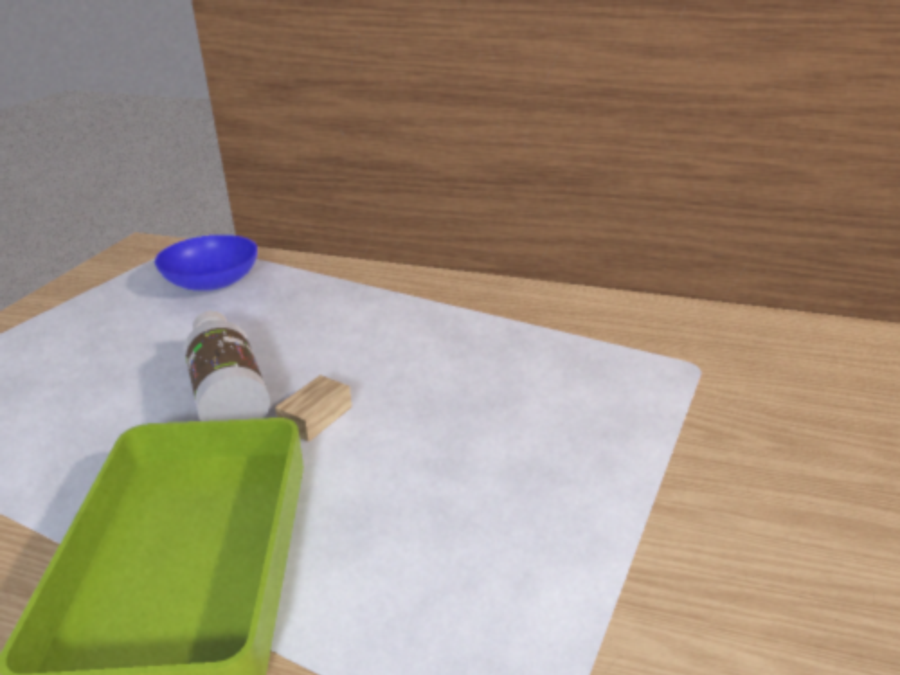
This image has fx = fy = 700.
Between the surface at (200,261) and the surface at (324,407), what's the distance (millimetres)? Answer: 339 millimetres
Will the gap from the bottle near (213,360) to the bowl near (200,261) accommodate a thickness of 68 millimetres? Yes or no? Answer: yes
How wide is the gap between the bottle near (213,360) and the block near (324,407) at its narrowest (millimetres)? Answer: 7 millimetres
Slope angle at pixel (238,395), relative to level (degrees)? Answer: 90°
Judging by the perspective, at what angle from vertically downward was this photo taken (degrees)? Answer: 59°
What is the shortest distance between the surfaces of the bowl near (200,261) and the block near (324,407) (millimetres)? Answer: 211 millimetres
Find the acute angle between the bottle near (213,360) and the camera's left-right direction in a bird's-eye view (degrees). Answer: 66°
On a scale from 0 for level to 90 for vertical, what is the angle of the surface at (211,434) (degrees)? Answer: 90°
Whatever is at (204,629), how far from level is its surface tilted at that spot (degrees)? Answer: 0°
